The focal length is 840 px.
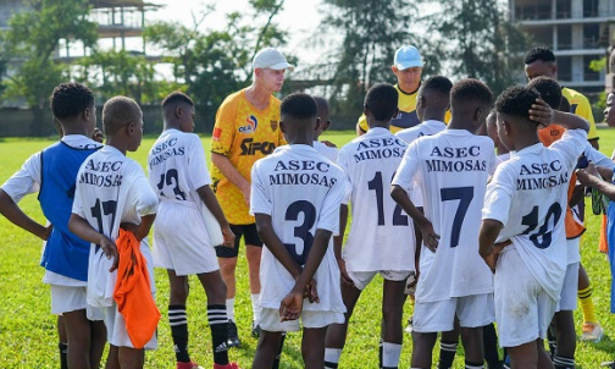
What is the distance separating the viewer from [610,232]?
529 cm

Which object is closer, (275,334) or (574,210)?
(275,334)

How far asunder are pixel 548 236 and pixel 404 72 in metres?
3.30

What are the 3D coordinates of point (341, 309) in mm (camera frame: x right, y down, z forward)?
(211, 789, 5302)

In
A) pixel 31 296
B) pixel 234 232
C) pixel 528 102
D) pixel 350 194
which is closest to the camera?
pixel 528 102

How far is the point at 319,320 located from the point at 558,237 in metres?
1.54

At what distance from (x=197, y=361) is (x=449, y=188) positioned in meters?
3.00

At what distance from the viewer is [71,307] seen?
545 centimetres

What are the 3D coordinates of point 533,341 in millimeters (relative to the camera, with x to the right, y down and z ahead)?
(1337, 927, 4989)

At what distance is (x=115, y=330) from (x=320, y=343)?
4.17 ft

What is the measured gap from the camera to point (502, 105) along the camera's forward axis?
5.04m

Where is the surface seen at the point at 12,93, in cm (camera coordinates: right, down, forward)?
(-2673, -825, 7551)

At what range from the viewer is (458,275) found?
5.36 m

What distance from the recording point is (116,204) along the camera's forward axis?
5053 millimetres

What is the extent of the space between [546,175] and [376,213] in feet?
4.82

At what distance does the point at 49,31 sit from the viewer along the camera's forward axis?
77905 mm

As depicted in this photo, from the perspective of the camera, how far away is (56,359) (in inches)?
286

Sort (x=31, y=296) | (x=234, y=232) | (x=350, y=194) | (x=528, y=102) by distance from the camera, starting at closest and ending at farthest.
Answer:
(x=528, y=102), (x=350, y=194), (x=234, y=232), (x=31, y=296)

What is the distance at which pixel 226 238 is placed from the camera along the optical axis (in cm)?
665

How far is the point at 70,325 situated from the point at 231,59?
63.2 m

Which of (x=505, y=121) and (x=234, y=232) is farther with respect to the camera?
(x=234, y=232)

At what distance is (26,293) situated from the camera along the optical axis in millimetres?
10013
